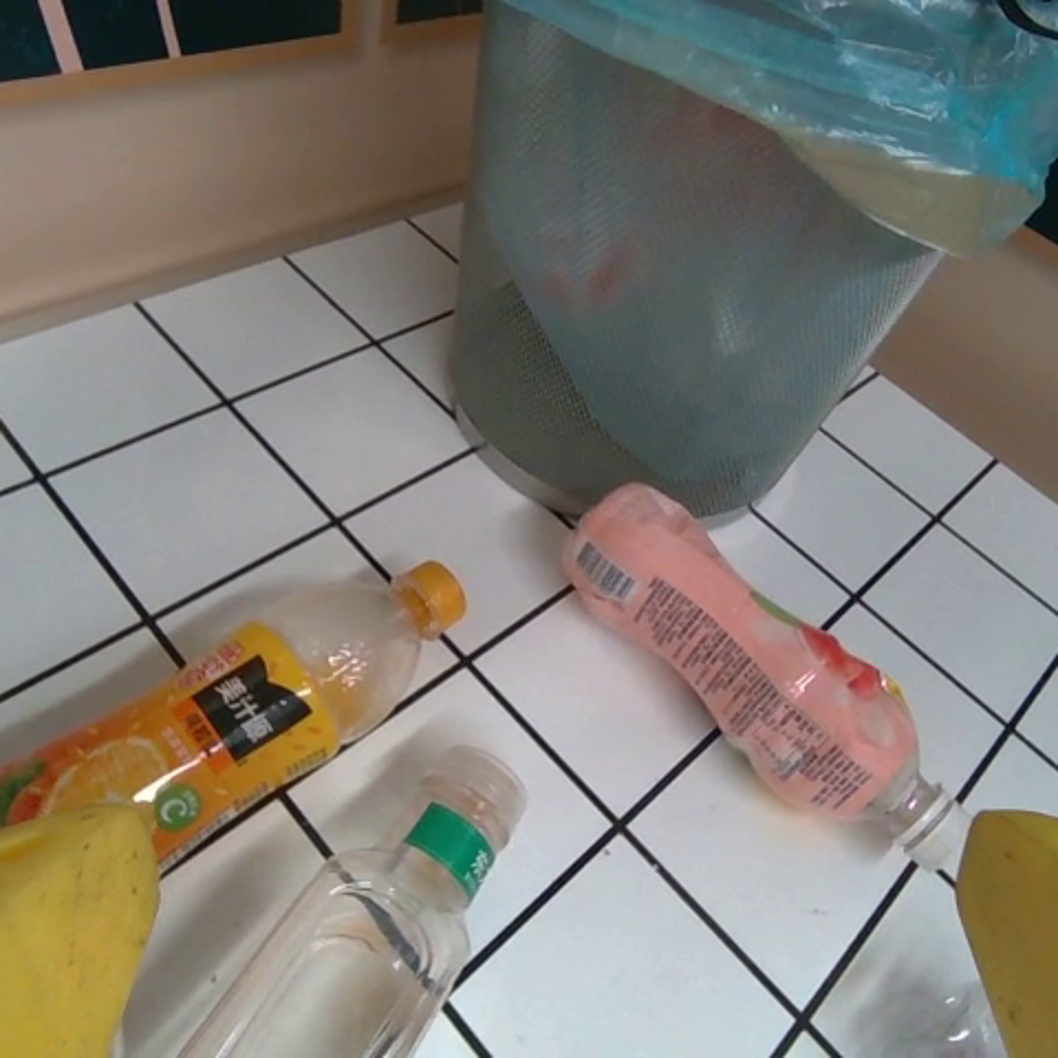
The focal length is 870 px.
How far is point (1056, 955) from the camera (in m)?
0.077
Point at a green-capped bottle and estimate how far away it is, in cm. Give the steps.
Pixel: (355, 970)
Edges: (309, 885), (448, 990)
Size in the image = √((448 - 309)² + (990 - 885)²) = 174 px
Real size ≈ 6.4 cm
Depth = focal length × real size / size in the image = 870 × 6.4 / 174 = 32.0 cm
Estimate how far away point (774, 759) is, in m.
0.363
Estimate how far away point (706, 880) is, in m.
0.362
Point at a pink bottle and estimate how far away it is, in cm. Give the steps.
Pixel: (825, 728)
Edges: (725, 734), (824, 633)
Size in the image = √((824 - 725)² + (734 - 633)²) = 141 px
Real size ≈ 6.0 cm
Depth = focal length × real size / size in the image = 870 × 6.0 / 141 = 37.0 cm
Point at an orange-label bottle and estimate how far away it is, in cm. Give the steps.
Pixel: (236, 726)
Edges: (96, 724), (172, 860)
Size in the image = √((172 - 96)² + (860 - 724)²) = 156 px
Real size ≈ 5.3 cm
Depth = focal length × real size / size in the image = 870 × 5.3 / 156 = 29.6 cm
